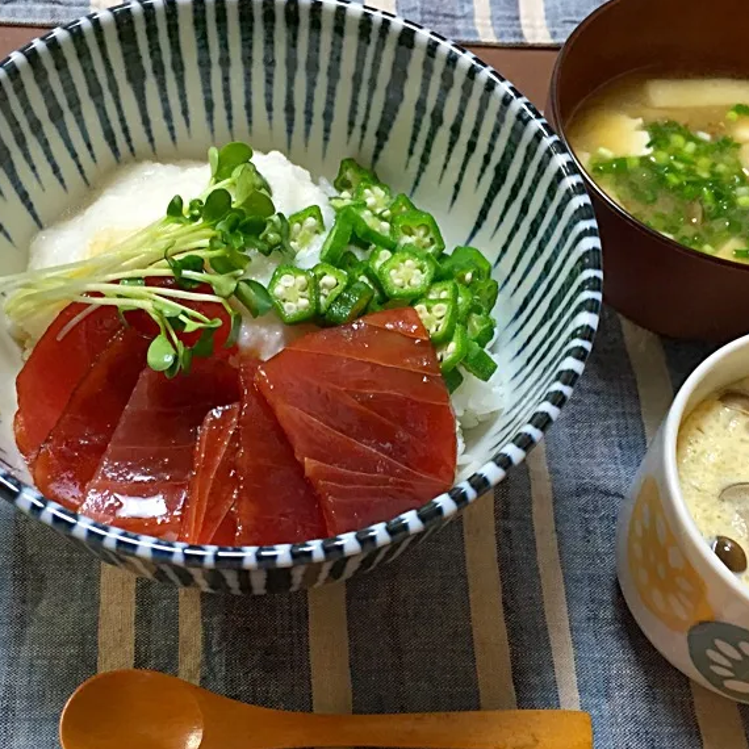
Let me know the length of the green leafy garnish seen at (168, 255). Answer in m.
0.072
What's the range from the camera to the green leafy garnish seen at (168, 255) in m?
0.317
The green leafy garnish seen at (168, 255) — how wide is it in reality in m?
0.035
